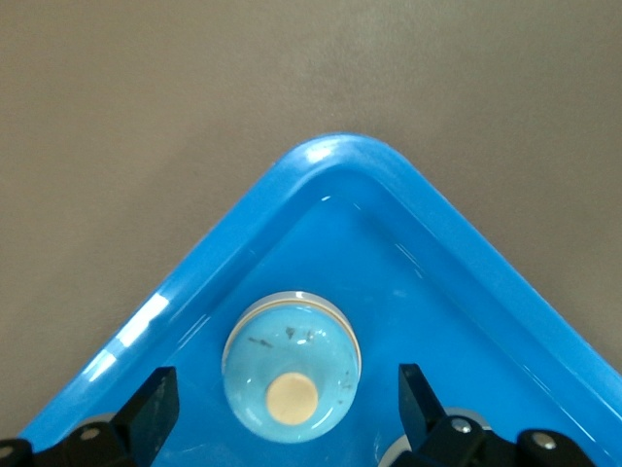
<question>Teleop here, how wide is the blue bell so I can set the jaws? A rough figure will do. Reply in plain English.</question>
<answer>In reality, the blue bell is 6 centimeters wide.</answer>
